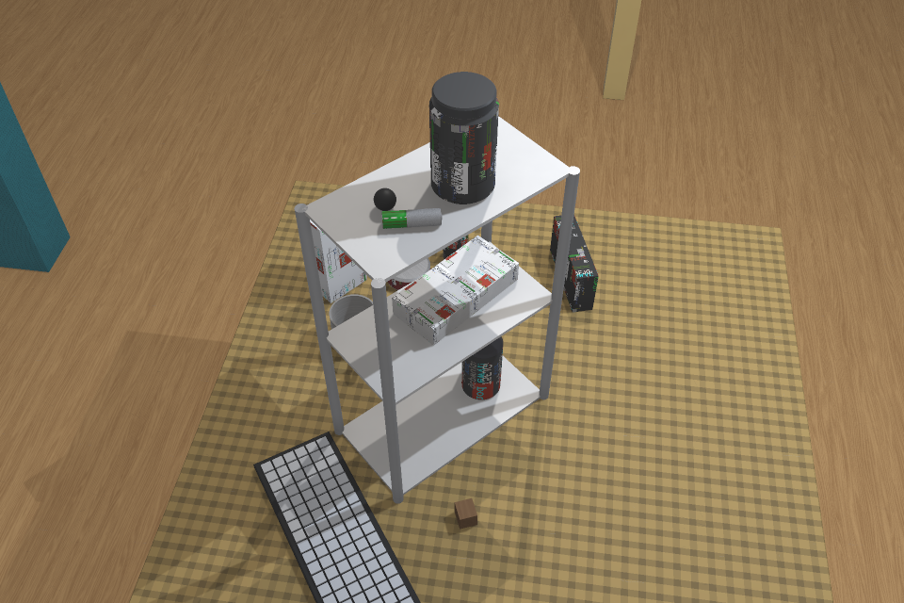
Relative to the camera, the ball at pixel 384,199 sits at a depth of 1.07 m.
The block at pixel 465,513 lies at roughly 1.33 m from the camera.
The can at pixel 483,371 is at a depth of 1.43 m.
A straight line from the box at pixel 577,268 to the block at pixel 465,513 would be 0.49 m long.
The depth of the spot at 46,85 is 3.34 m.
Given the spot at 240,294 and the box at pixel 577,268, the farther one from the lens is the spot at 240,294.
